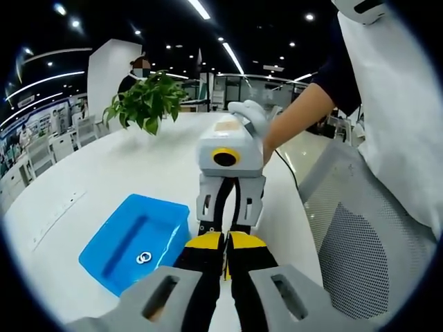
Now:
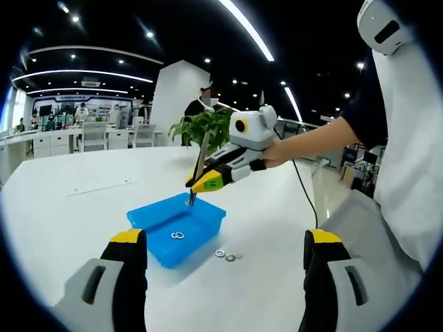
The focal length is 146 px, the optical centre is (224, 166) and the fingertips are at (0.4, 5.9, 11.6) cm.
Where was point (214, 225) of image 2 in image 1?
[180, 227]
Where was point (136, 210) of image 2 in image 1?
[86, 248]
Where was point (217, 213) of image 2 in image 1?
[179, 211]
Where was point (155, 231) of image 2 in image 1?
[117, 263]
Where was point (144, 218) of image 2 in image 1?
[98, 254]
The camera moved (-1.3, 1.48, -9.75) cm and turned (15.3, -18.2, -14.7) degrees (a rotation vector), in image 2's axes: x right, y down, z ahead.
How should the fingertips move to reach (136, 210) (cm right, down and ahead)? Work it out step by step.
In image 1: (86, 248)
Lens distortion: too large to triangulate
Depth by eye ≈ 22.9 cm
Right of the camera ≈ -16.5 cm
Down from the camera ≈ 8.2 cm
From the fingertips = (right, down, depth) − fingertips = (-16.5, 8.2, 22.9) − (0.4, 5.9, 11.6) = (-16.9, 2.3, 11.3) cm
Between the fingers? no
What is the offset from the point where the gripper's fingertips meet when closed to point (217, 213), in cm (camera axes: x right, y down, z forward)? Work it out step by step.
In image 1: (179, 211)
Lens distortion: small
Corrected for the turn = (179, 211) rotated by (-15.3, 18.2, 14.7) degrees = (209, 246)
Disparity in y = 246 − 213 = 33 px
Pixels from centre = 246 − 166 = 80 px
Depth = (focal length × move down − pixels from centre × move ahead) / disparity = (146 × 1.48 − 80 × (-9.75)) / 33 = (216.08 − (-780)) / 33 = 996.08 / 33 = 30.2 cm
Right of the camera ≈ -1.4 cm
Down from the camera ≈ 10.0 cm
From the fingertips = (right, down, depth) − fingertips = (-1.4, 10.0, 30.2) − (0.4, 5.9, 11.6) = (-1.8, 4.1, 18.6) cm
Between the fingers? no
